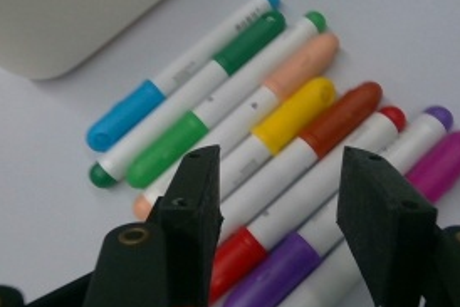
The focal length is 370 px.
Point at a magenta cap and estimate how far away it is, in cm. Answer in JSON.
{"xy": [439, 168], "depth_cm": 15.8}
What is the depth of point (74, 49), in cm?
21.3
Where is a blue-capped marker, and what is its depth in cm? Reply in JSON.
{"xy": [133, 109], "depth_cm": 19.5}
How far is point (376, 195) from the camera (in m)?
0.079
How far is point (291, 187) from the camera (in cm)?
17.4
